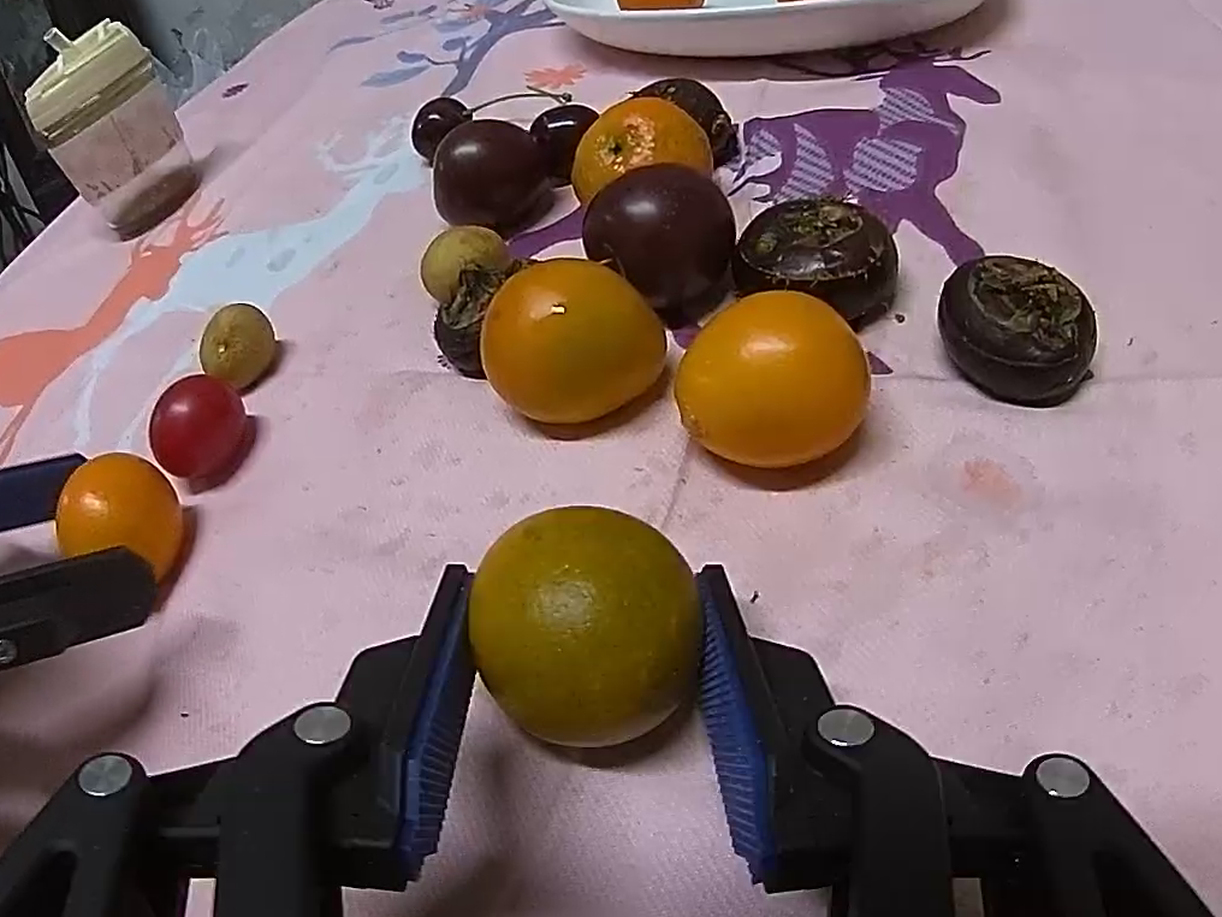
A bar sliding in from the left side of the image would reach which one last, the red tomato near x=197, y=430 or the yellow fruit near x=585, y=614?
the yellow fruit
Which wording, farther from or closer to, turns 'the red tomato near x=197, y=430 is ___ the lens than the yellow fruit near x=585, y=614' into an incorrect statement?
closer to
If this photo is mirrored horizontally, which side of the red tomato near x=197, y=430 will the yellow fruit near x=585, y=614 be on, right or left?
left
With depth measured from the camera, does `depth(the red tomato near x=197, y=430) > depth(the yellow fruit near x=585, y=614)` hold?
yes
